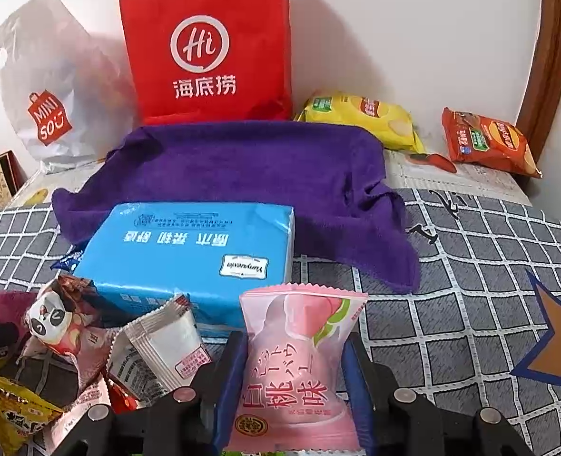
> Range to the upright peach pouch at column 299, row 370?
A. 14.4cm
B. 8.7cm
B
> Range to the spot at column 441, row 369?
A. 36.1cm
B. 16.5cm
B
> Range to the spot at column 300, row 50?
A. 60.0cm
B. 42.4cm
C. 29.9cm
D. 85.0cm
B
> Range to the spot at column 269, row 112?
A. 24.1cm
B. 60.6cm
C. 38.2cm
C
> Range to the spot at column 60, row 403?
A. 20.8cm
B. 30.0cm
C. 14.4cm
C
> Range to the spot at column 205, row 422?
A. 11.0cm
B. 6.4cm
B
